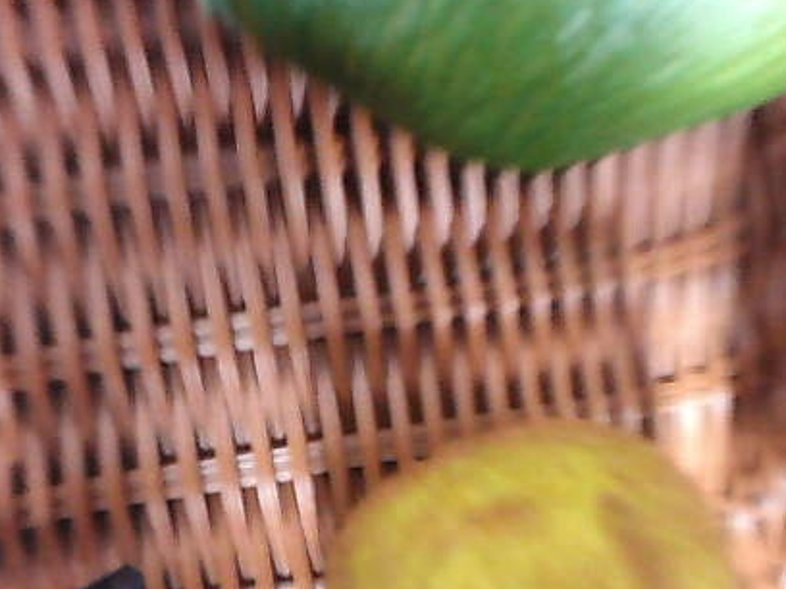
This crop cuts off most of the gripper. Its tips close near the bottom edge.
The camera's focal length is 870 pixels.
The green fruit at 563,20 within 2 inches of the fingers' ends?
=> no
